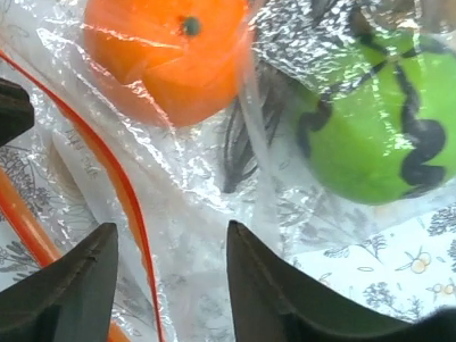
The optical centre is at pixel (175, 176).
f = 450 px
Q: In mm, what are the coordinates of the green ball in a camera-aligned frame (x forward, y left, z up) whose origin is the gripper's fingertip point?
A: (29, -87, 45)
